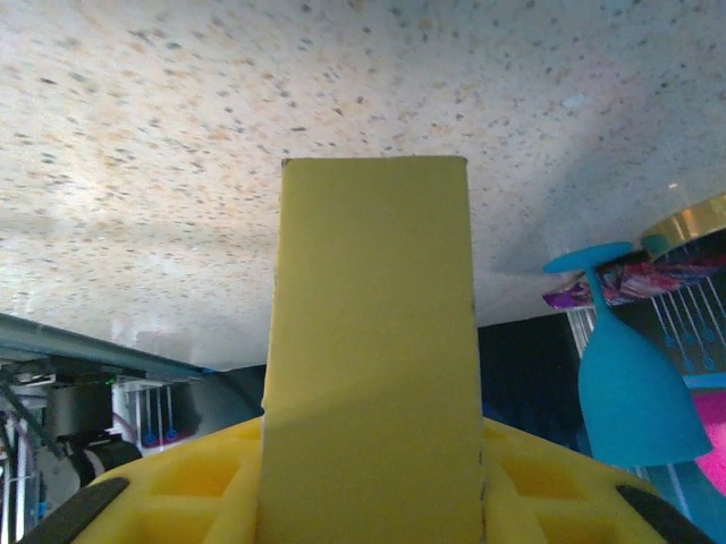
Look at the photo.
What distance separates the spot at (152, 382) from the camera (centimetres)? 69.6cm.
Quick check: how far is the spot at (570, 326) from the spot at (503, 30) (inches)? 33.7in.
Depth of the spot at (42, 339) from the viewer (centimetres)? 32.7cm.
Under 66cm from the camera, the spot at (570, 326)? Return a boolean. False
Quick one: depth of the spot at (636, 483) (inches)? 2.5in.
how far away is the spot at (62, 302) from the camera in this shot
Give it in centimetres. 25.7cm.
